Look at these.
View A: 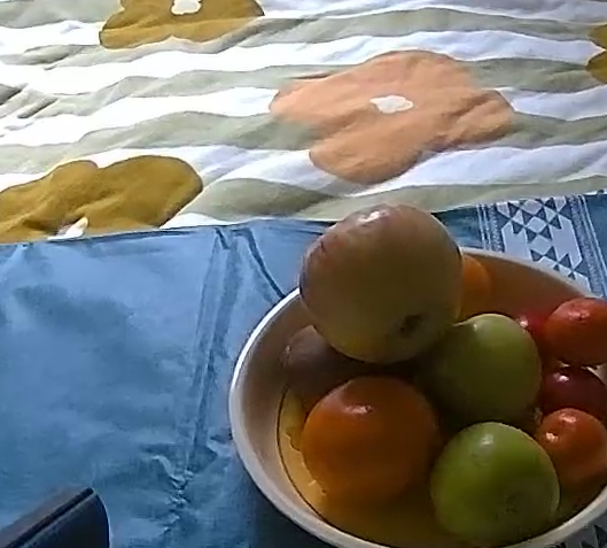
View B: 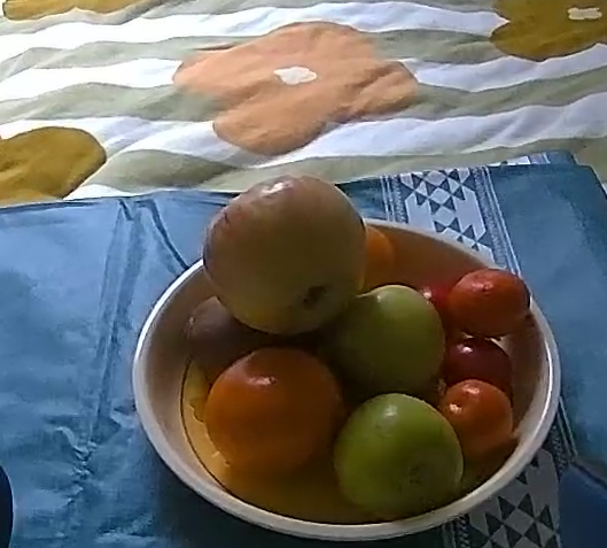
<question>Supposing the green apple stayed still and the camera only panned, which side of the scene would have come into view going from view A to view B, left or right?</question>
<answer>right</answer>
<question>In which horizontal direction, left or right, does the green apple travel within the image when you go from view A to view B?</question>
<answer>left</answer>
